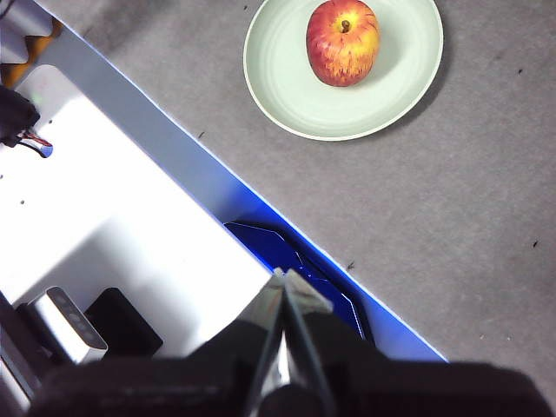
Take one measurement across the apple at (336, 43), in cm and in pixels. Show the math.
Real size: about 6.8 cm
Opposite edges: (306, 43), (379, 43)
Size in the image = 379 - 306 = 73 px
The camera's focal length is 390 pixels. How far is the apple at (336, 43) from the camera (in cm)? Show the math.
Depth = focal length * real size / size in the image = 390 * 6.8 / 73 = 36.3 cm
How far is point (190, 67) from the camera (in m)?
0.46
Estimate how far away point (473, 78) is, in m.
0.39
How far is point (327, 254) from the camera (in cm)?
39.1
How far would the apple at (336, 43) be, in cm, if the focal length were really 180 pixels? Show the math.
Depth = focal length * real size / size in the image = 180 * 6.8 / 73 = 16.8 cm
